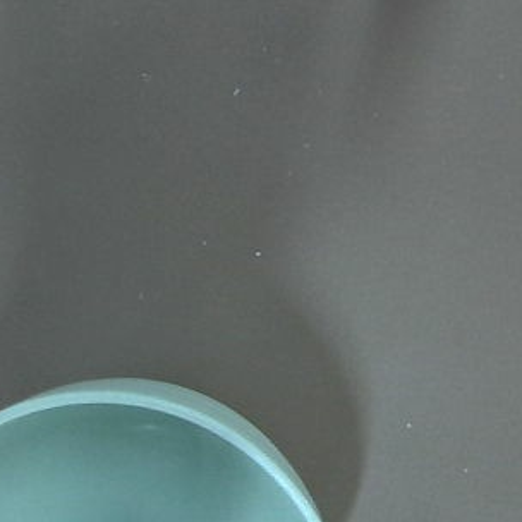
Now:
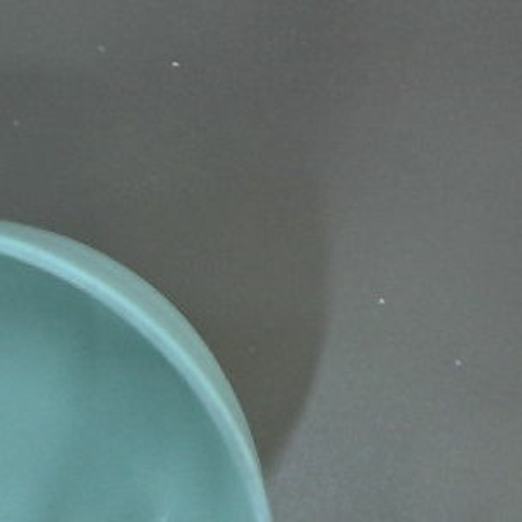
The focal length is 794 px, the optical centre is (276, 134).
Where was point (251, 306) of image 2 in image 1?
[312, 429]
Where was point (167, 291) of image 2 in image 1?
[250, 418]
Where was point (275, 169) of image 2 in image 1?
[329, 328]
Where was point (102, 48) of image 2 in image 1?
[204, 242]
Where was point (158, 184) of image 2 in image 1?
[244, 339]
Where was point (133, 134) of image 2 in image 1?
[226, 303]
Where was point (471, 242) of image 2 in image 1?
[471, 381]
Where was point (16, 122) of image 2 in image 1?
[140, 295]
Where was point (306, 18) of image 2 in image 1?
[351, 221]
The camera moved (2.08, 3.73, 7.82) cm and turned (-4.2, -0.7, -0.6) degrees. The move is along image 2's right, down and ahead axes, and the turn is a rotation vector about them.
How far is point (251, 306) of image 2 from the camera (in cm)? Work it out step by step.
Match in image 1: (312, 429)
Lens distortion: small
Without the rotation = (312, 429) rotated by (4.2, 0.7, 0.6) degrees = (318, 365)
Shift in x = 318 - 251 = 67 px
Pixels from centre = 318 - 276 = 42 px
Depth = (focal length · move right - pixels from centre · move ahead) / shift = (794 · 2.08 - 42 · 7.82) / 67 = (1651.52 - 328.44) / 67 = 1323.08 / 67 = 19.7 cm
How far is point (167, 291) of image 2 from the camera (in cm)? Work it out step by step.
Match in image 1: (250, 418)
Lens distortion: small
Without the rotation = (250, 418) rotated by (4.2, 0.7, 0.6) degrees = (258, 354)
Shift in x = 258 - 167 = 91 px
Pixels from centre = 258 - 276 = -18 px
Depth = (focal length · move right - pixels from centre · move ahead) / shift = (794 · 2.08 - (-18) · 7.82) / 91 = (1651.52 - (-140.76)) / 91 = 1792.28 / 91 = 19.7 cm
